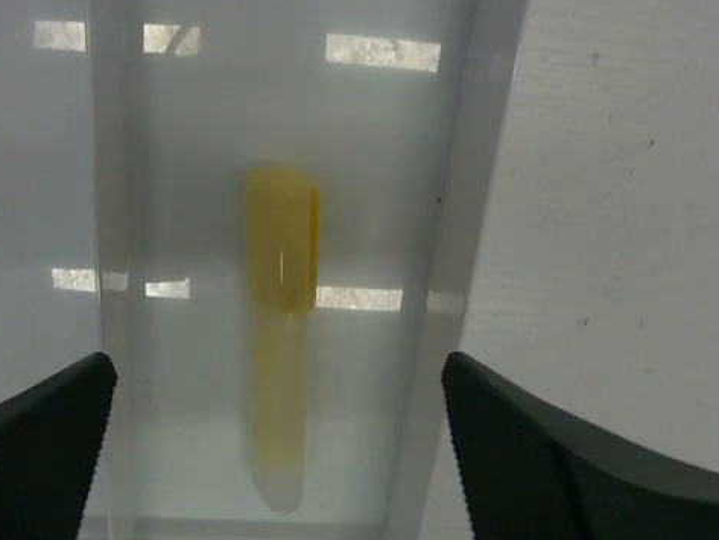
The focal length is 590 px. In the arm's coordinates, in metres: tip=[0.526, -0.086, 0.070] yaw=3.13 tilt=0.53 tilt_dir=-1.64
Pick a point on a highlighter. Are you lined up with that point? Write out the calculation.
Highlighter: at (281, 274)
Going straight down, the gripper lands at: (272, 328)
Offset right in the image ≈ 0.003 m
Offset up in the image ≈ 0.019 m
Image right, in the arm's axes = (cos(yaw), sin(yaw)) = (cos(3.13), sin(3.13)) = (-1.000, 0.012)
Image up, in the arm's axes = (-sin(yaw), cos(yaw)) = (-0.012, -1.000)
Move = offset right × image right + offset up × image up = 0.003 × (-1.000, 0.012) + 0.019 × (-0.012, -1.000) = (-0.003, -0.019) m
New position = tip + move = (0.526, -0.086) + (-0.003, -0.019) = (0.523, -0.105) m
Distance to move = √((-0.003)² + (-0.019)²) = 0.019 m
Lined up (within 0.02 m)? 0.019 < 0.02, so yes
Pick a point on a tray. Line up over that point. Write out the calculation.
Tray: at (470, 152)
Going straight down, the gripper lands at: (272, 328)
Offset right in the image ≈ 0.060 m
Offset up in the image ≈ 0.055 m
Image right, in the arm's axes = (cos(yaw), sin(yaw)) = (cos(3.13), sin(3.13)) = (-1.000, 0.012)
Image up, in the arm's axes = (-sin(yaw), cos(yaw)) = (-0.012, -1.000)
Move = offset right × image right + offset up × image up = 0.060 × (-1.000, 0.012) + 0.055 × (-0.012, -1.000) = (-0.061, -0.054) m
New position = tip + move = (0.526, -0.086) + (-0.061, -0.054) = (0.465, -0.140) m
Distance to move = √((-0.061)² + (-0.054)²) = 0.081 m
Lined up before moving (within 0.02 m)? 0.081 ≥ 0.02, so no
